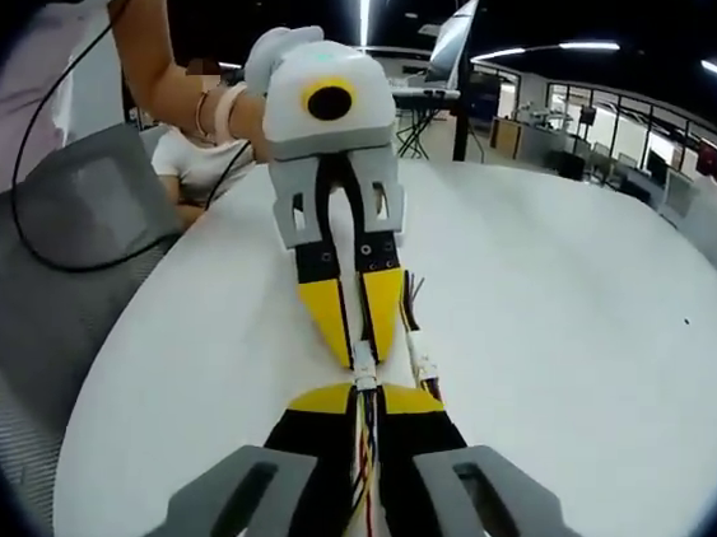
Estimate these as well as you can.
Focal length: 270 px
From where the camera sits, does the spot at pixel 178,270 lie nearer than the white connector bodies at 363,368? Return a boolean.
false
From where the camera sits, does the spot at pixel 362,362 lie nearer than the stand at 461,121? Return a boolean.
true
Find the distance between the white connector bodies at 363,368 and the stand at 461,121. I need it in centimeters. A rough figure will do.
around 68 cm
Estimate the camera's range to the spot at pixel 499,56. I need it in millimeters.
around 3781 mm
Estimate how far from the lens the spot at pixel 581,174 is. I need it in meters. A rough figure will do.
around 2.84 m
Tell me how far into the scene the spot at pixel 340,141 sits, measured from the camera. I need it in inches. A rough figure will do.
around 6 in
